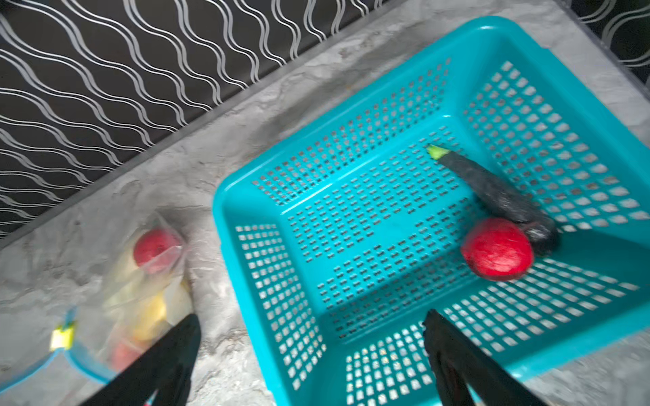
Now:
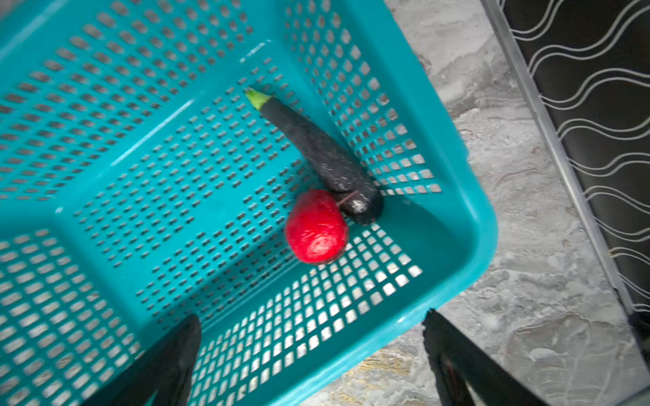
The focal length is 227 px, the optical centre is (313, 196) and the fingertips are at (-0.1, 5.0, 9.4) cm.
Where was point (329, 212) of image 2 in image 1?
[517, 233]
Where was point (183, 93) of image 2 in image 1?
[382, 145]
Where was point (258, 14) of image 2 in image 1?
[448, 96]
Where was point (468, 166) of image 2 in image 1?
out of view
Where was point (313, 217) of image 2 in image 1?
[502, 234]
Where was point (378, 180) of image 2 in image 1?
[554, 217]
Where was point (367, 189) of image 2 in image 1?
[547, 222]
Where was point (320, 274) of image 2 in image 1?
[497, 293]
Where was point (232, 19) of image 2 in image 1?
[427, 98]
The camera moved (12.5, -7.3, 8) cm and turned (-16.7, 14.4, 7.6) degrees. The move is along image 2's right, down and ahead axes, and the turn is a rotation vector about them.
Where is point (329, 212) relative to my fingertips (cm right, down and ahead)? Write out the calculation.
Same point in image 1: (517, 233)
Lens distortion: small
Without the rotation = (517, 233) rotated by (16.7, -14.4, -7.6) degrees = (431, 146)
Disparity in x = 431 − 329 = 102 px
Pixels from centre = 431 − 313 = 118 px
Depth = (focal length × move right − pixels from centre × move ahead) / disparity = (227 × 12.5 − 118 × 8) / 102 = (2837.5 − 944) / 102 = 1893.5 / 102 = 18.6 cm
Right of the camera = (x − centre x) × depth / focal length = (329 − 313) × 18.6 / 227 = 1.3 cm
Down from the camera = (y − centre y) × depth / focal length = (212 − 196) × 18.6 / 227 = 1.3 cm
Offset = (right, down, depth) − fingertips = (1.3, 1.3, 18.6) − (-0.1, 5.0, 9.4) = (1.4, -3.7, 9.2) cm
Between the fingers? no
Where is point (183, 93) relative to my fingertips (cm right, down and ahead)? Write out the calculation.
Same point in image 1: (382, 145)
Lens distortion: small
Without the rotation = (382, 145) rotated by (16.7, -14.4, -7.6) degrees = (315, 66)
Disparity in x = 315 − 183 = 132 px
Pixels from centre = 315 − 313 = 2 px
Depth = (focal length × move right − pixels from centre × move ahead) / disparity = (227 × 12.5 − 2 × 8) / 132 = (2837.5 − 16) / 132 = 2821.5 / 132 = 21.4 cm
Right of the camera ≈ -12.3 cm
Down from the camera ≈ -9.1 cm
Offset = (right, down, depth) − fingertips = (-12.3, -9.1, 21.4) − (-0.1, 5.0, 9.4) = (-12.2, -14.1, 12.0) cm
Between the fingers? no
